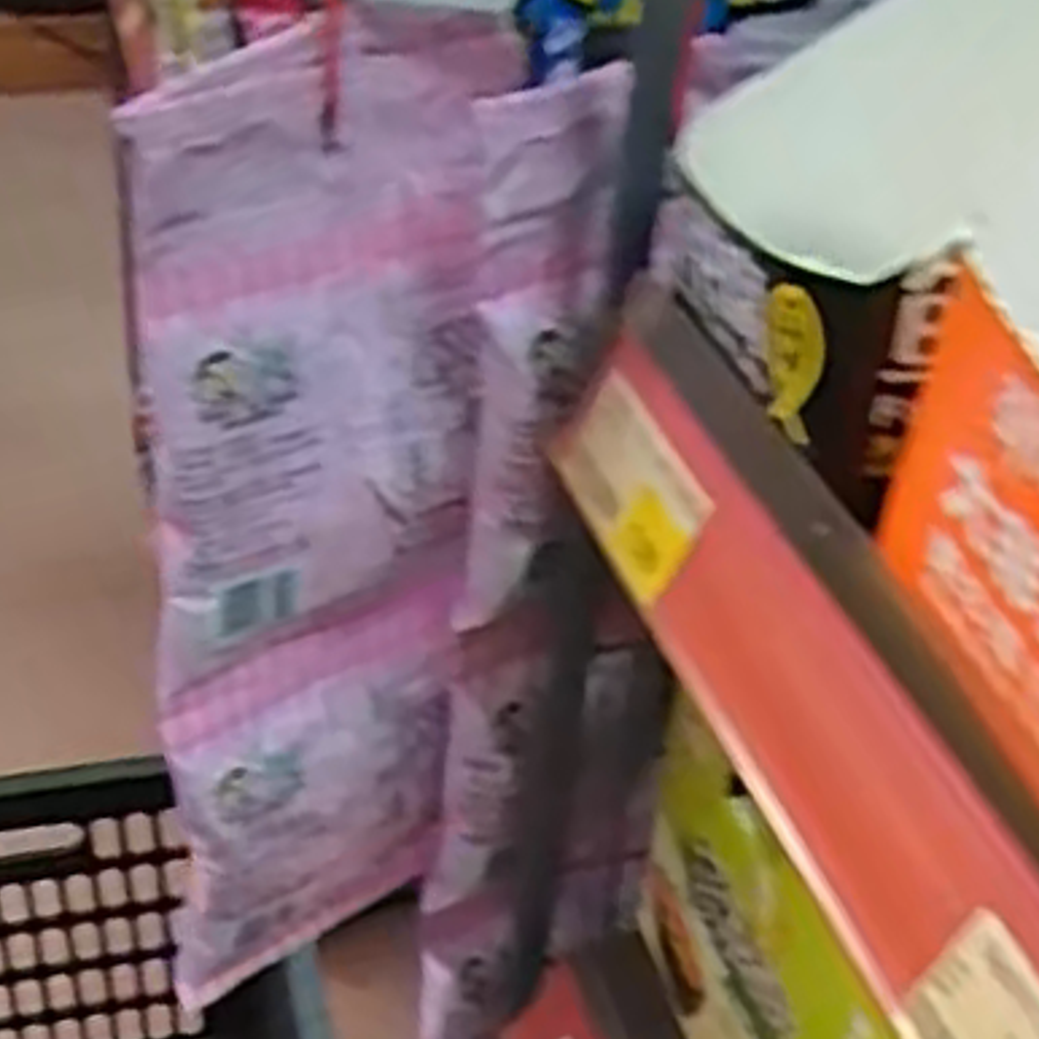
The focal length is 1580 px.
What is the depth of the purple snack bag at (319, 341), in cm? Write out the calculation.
Endpoints: (284, 30), (328, 622)
True size ≈ 16.2 cm
Size in the image = √((328 - 284)² + (622 - 30)²) = 594 px
Depth = focal length × true size / size in the image = 1580 × 16.2 / 594 = 43.1 cm
